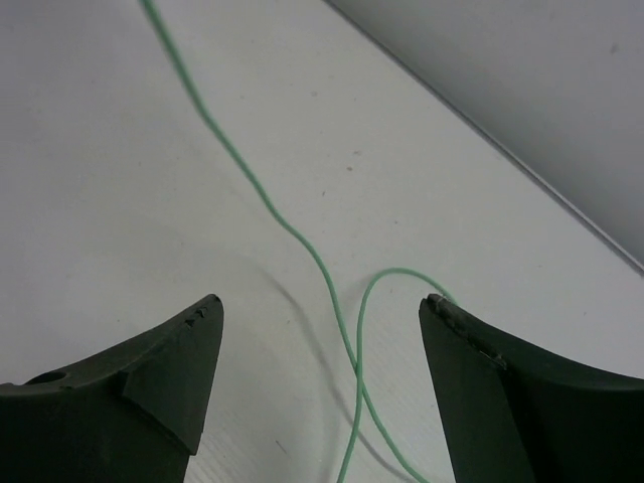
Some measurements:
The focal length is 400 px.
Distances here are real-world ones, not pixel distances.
point-to-point distance the spot at pixel (405, 293)–the spot at pixel (188, 170): 206 mm.
the spot at pixel (120, 436) depth value: 74 mm.
estimated 3D distance, the spot at pixel (581, 263) to the spot at pixel (600, 219): 134 mm.
the spot at pixel (600, 219) z-depth: 518 mm.
point-to-point distance the spot at pixel (120, 436)–the spot at pixel (488, 467): 79 mm.
distance from camera to the spot at pixel (581, 263): 428 mm.
the spot at pixel (488, 467)-to-spot at pixel (405, 293) depth gap: 240 mm.
